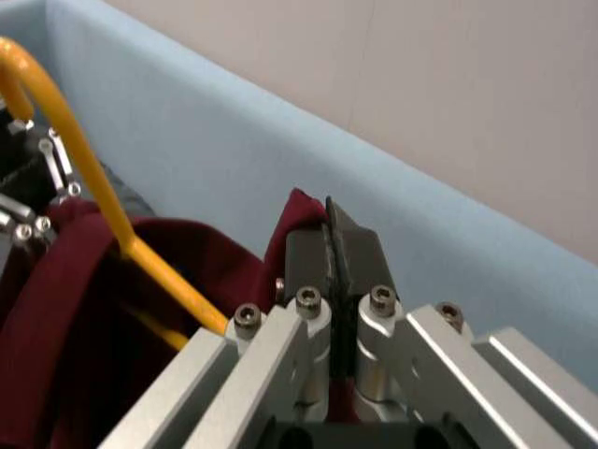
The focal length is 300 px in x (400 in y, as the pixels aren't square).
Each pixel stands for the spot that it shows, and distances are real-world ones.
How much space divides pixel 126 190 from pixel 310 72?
70.3cm

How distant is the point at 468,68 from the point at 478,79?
21mm

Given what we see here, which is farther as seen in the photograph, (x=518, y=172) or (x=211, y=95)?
(x=211, y=95)

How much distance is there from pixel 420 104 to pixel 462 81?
0.073 m

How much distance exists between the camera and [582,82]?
0.424 metres

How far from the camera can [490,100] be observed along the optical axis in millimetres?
492

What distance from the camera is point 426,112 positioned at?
553 mm

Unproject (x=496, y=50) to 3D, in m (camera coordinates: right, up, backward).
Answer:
(0.311, 0.205, -0.470)

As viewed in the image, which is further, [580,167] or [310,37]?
[310,37]

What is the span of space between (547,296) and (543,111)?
207 mm

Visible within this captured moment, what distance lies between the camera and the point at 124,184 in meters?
1.034

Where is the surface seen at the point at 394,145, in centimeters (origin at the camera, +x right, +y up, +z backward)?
(19.5, 12.1, -60.5)

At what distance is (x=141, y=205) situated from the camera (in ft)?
3.188

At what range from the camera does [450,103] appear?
0.525 m

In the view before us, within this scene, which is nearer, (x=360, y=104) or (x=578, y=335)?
(x=578, y=335)

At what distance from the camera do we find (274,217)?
688 millimetres

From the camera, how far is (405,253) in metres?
0.531

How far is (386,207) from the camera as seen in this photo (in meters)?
0.539

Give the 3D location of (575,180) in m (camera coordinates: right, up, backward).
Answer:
(0.421, 0.053, -0.456)

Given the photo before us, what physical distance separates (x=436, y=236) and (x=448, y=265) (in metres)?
0.039

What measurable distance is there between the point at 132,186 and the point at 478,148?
1.015m
